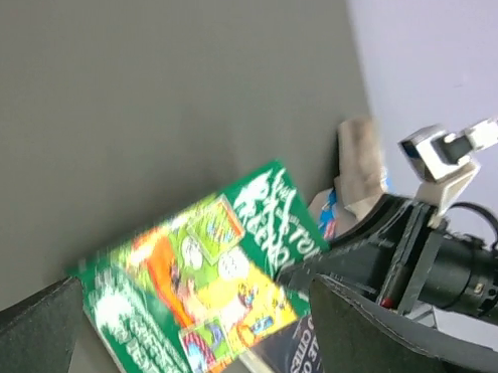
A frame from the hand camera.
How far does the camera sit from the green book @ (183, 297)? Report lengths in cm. 30.6 cm
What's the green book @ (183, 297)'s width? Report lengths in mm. 125 mm
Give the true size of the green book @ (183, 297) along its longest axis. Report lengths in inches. 7.6 in
